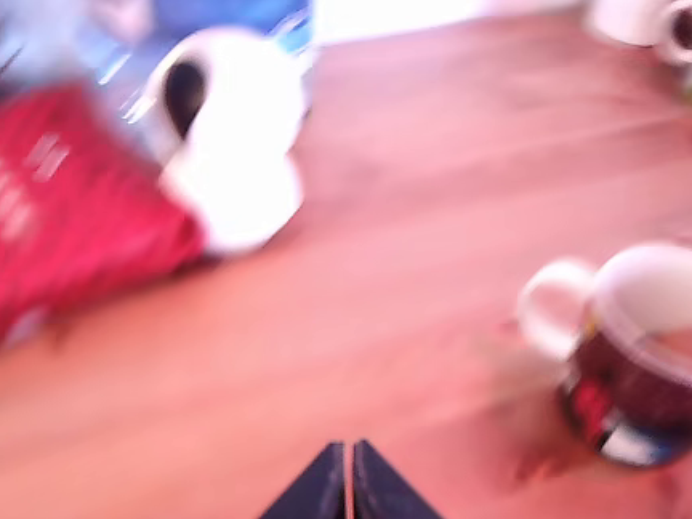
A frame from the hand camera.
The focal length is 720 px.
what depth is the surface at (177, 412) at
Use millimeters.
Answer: 352 mm.
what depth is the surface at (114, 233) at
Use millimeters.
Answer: 383 mm.
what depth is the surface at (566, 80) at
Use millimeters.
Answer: 622 mm.
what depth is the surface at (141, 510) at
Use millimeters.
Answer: 314 mm.
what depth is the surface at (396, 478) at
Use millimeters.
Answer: 108 mm.
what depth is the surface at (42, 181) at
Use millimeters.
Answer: 409 mm.
